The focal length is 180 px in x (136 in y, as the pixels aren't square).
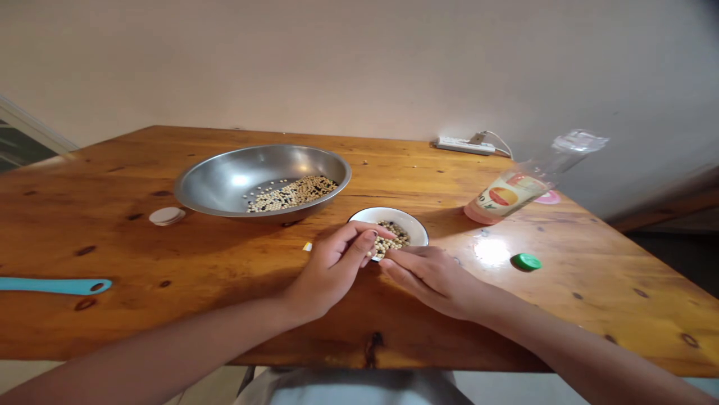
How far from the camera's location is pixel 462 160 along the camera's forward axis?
51.6cm

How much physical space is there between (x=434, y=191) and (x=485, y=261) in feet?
0.648

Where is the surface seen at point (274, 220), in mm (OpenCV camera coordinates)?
(-131, 39, 294)

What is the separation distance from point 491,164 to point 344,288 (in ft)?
1.938

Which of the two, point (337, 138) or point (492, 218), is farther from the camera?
point (337, 138)

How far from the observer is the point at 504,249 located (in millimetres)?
280

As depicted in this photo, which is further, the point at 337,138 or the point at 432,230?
the point at 337,138

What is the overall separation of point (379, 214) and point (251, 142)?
1.665ft

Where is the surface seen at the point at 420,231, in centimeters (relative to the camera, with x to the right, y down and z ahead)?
(9.8, 5.6, 25.4)

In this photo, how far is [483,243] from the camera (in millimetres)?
285

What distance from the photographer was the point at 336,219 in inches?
12.01

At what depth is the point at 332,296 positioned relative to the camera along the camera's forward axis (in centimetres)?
14.9

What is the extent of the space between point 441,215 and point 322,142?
458mm

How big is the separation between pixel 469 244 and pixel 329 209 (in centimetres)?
24.4

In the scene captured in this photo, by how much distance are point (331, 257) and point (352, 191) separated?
235mm

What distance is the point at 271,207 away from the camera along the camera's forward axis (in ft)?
1.030

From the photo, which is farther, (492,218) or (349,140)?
(349,140)

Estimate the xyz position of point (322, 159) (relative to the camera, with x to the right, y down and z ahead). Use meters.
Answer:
(-0.057, -0.109, 0.332)

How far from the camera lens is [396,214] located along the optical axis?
11.07 inches

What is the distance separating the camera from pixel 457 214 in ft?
1.101

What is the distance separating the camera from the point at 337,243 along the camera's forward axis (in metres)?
0.160
